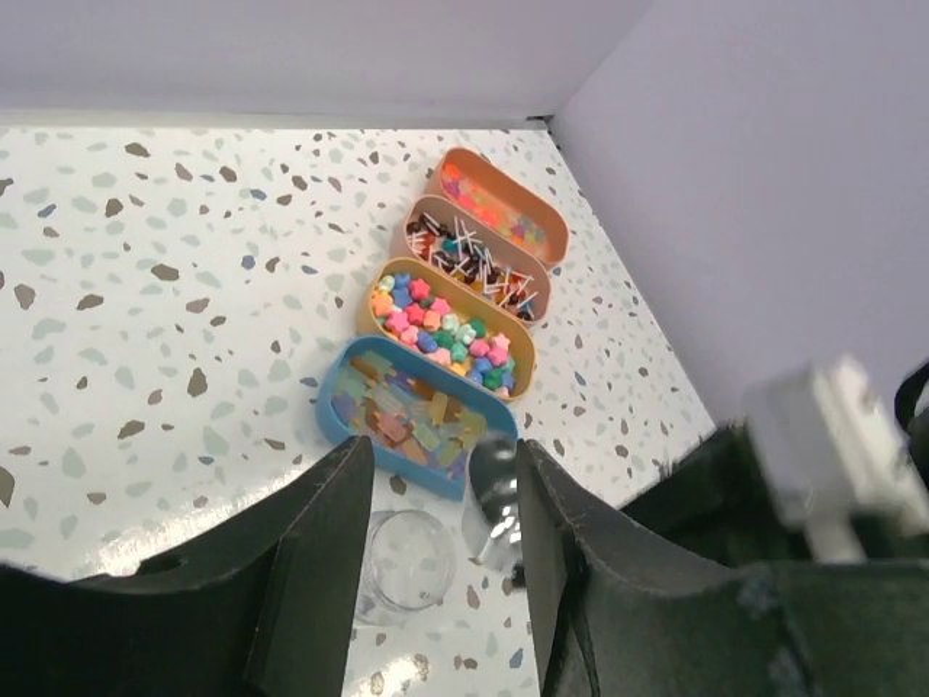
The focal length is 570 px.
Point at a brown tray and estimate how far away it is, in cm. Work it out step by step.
Position in the image: (501, 195)
Opposite edges: (439, 165), (567, 245)
Apparent size = sqrt((567 - 439)^2 + (245 - 165)^2) = 151 px
True size: about 19.1 cm
Distance from the camera = focal length * true size / apparent size = 570 * 19.1 / 151 = 72.1 cm
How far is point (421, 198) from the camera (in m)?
0.615
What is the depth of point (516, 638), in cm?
50.8
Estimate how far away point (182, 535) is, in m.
0.403
